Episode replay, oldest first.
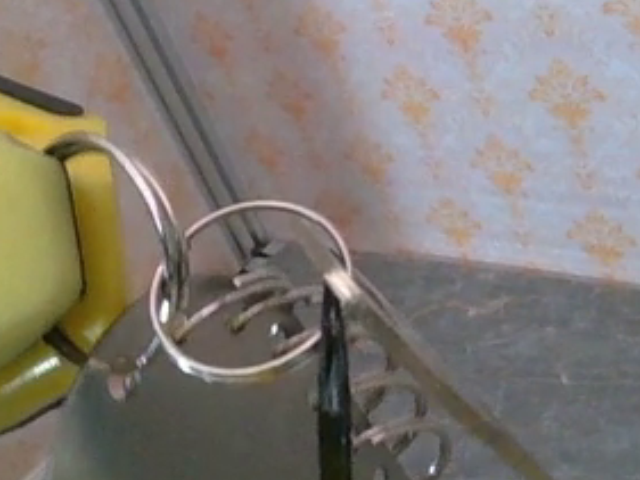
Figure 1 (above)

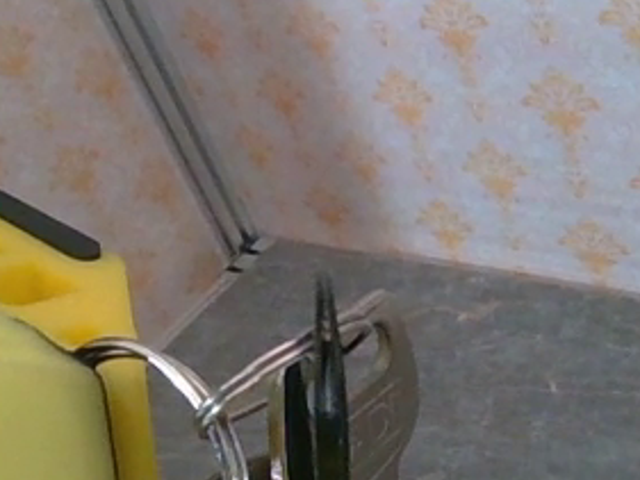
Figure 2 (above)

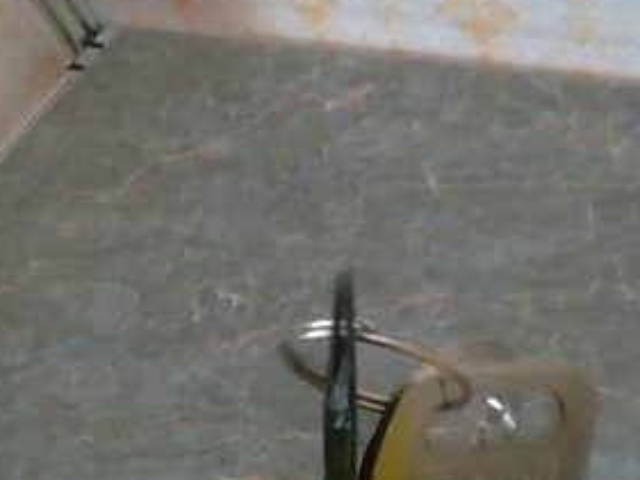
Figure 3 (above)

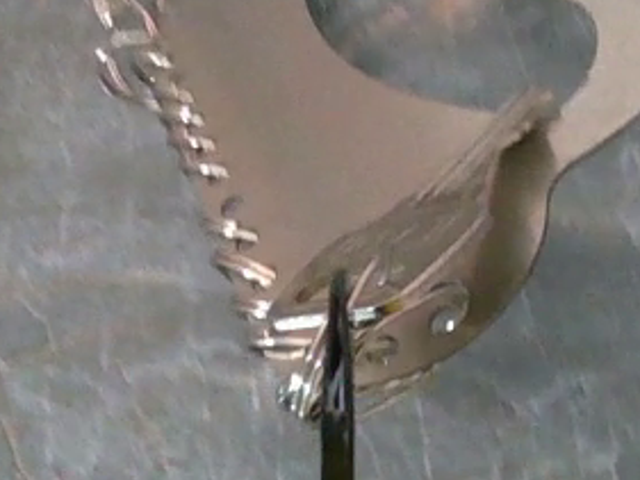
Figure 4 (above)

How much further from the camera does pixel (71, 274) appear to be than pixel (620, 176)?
5.7 cm.

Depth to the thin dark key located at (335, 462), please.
7.2 cm.

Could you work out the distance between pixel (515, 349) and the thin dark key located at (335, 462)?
9.3 cm.

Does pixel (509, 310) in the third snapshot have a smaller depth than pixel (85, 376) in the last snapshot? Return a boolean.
False

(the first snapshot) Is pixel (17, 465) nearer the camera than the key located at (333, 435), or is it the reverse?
The key located at (333, 435).

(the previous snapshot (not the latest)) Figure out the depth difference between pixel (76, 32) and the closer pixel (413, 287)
35.3 cm.

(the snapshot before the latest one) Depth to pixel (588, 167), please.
50.4 cm.

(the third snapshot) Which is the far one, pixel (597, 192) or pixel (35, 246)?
Pixel (35, 246).

